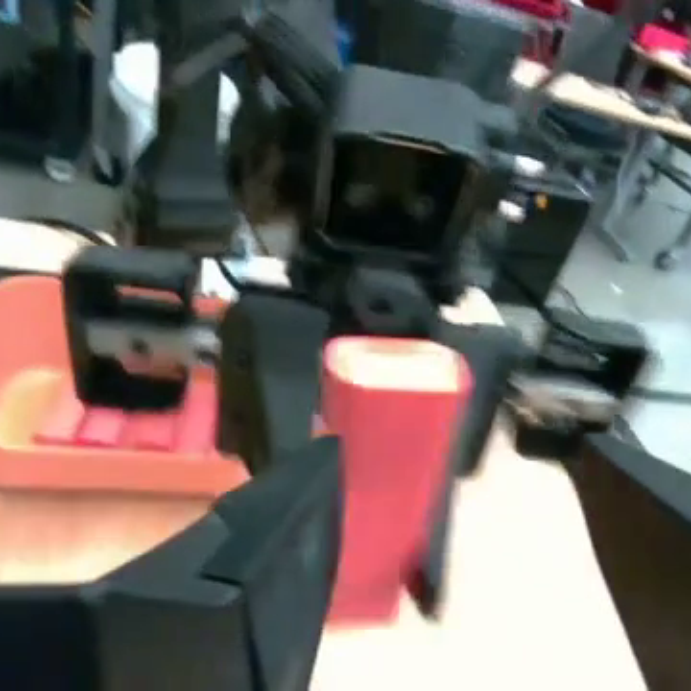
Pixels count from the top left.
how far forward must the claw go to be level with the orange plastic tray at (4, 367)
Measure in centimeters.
30.6 cm.
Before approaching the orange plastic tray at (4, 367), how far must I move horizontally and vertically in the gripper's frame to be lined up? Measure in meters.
Left: 0.292 m / down: 0.108 m.
